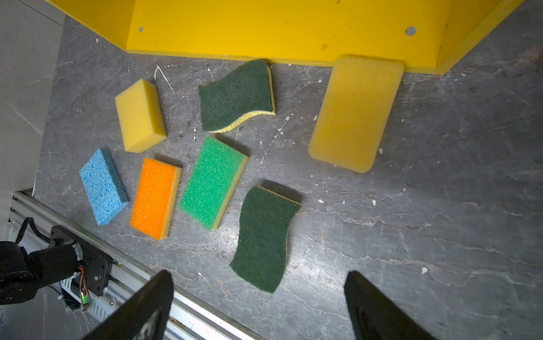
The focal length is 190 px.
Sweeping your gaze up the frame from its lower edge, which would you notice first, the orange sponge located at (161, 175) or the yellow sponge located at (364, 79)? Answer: The orange sponge
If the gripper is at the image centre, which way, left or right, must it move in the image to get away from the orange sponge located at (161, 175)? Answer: Right
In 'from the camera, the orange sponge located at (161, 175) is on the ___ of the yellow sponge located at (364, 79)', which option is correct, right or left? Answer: Left
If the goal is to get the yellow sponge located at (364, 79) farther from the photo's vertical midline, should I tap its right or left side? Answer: Left
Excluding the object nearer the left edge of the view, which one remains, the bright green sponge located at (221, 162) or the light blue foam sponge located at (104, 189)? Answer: The bright green sponge
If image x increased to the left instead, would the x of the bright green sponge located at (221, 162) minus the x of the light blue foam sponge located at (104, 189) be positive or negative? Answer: Negative
